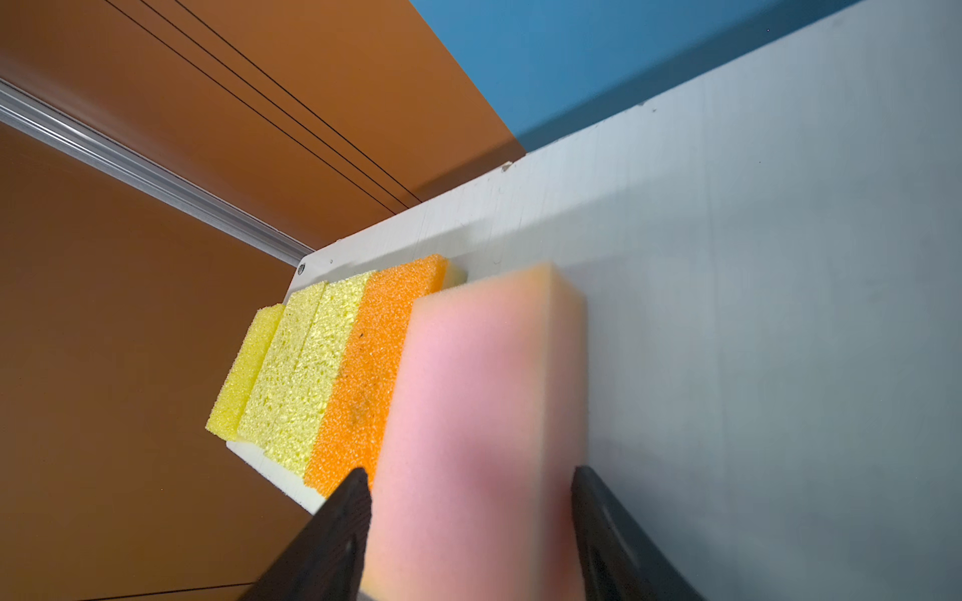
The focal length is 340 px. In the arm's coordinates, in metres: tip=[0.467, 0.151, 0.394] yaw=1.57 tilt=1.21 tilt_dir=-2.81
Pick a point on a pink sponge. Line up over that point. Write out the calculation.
Pink sponge: at (482, 452)
Going straight down, the gripper lands at: (475, 485)
Offset right in the picture: about 0.003 m
Offset up in the picture: about 0.008 m
Picture right, in the arm's axes = (cos(yaw), sin(yaw)) = (cos(1.57), sin(1.57)) = (0.001, 1.000)
Picture up, in the arm's axes = (-sin(yaw), cos(yaw)) = (-1.000, 0.001)
Move = offset right * picture right + offset up * picture up = 0.003 * (0.001, 1.000) + 0.008 * (-1.000, 0.001) = (-0.008, 0.003) m
Target = tip + move = (0.467, 0.151) + (-0.008, 0.003) = (0.459, 0.154) m
Length of the move = sqrt((-0.008)^2 + 0.003^2) = 0.009 m
Lined up before moving (within 0.02 m)? 0.009 < 0.02, so yes
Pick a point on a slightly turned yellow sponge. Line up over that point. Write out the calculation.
Slightly turned yellow sponge: at (242, 376)
Going straight down, the gripper lands at: (475, 485)
Offset right in the picture: about -0.281 m
Offset up in the picture: about 0.109 m
Picture right, in the arm's axes = (cos(yaw), sin(yaw)) = (cos(1.57), sin(1.57)) = (0.001, 1.000)
Picture up, in the arm's axes = (-sin(yaw), cos(yaw)) = (-1.000, 0.001)
Move = offset right * picture right + offset up * picture up = -0.281 * (0.001, 1.000) + 0.109 * (-1.000, 0.001) = (-0.109, -0.281) m
Target = tip + move = (0.467, 0.151) + (-0.109, -0.281) = (0.358, -0.130) m
Length of the move = sqrt((-0.109)^2 + (-0.281)^2) = 0.301 m
Lined up before moving (within 0.02 m)? 0.301 >= 0.02, so no
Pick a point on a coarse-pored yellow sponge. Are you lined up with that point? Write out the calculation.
Coarse-pored yellow sponge: at (258, 420)
Going straight down, the gripper lands at: (475, 485)
Offset right in the picture: about -0.223 m
Offset up in the picture: about 0.062 m
Picture right, in the arm's axes = (cos(yaw), sin(yaw)) = (cos(1.57), sin(1.57)) = (0.001, 1.000)
Picture up, in the arm's axes = (-sin(yaw), cos(yaw)) = (-1.000, 0.001)
Move = offset right * picture right + offset up * picture up = -0.223 * (0.001, 1.000) + 0.062 * (-1.000, 0.001) = (-0.062, -0.223) m
Target = tip + move = (0.467, 0.151) + (-0.062, -0.223) = (0.405, -0.072) m
Length of the move = sqrt((-0.062)^2 + (-0.223)^2) = 0.231 m
Lined up (within 0.02 m)? 0.231 >= 0.02, so no
